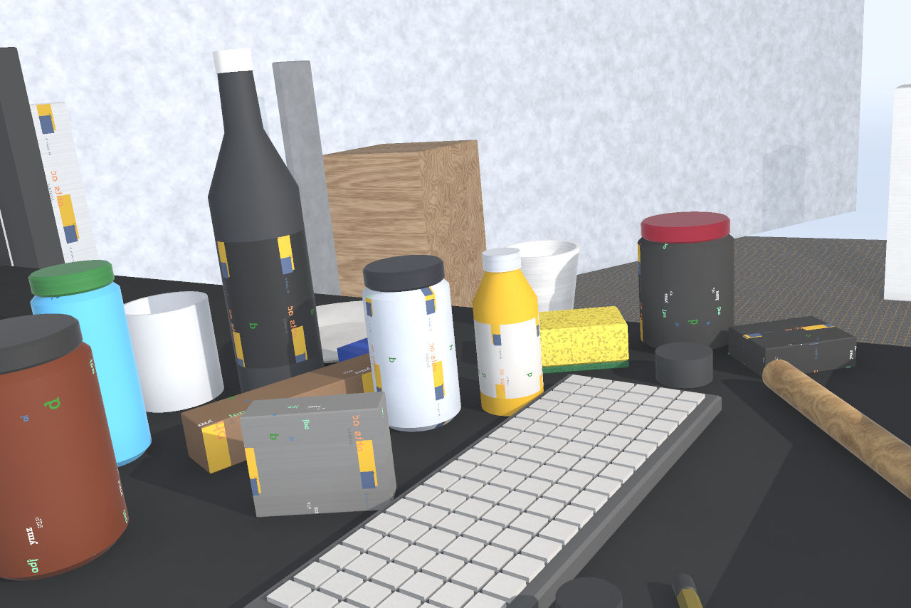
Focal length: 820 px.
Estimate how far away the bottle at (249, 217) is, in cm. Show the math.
True size ≈ 7.3 cm
Edges: (213, 224), (301, 209)
Apparent size = √((301 − 213)² + (224 − 209)²) = 89 px
Distance = focal length × true size ÷ apparent size = 820 × 7.3 ÷ 89 = 67.3 cm
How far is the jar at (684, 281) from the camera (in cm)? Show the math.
True size ≈ 8.3 cm
Edges: (638, 282), (733, 281)
Apparent size = √((733 − 638)² + (282 − 281)²) = 95 px
Distance = focal length × true size ÷ apparent size = 820 × 8.3 ÷ 95 = 71.6 cm
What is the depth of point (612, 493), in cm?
49.0
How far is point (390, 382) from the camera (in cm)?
62.7
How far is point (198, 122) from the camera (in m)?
3.336
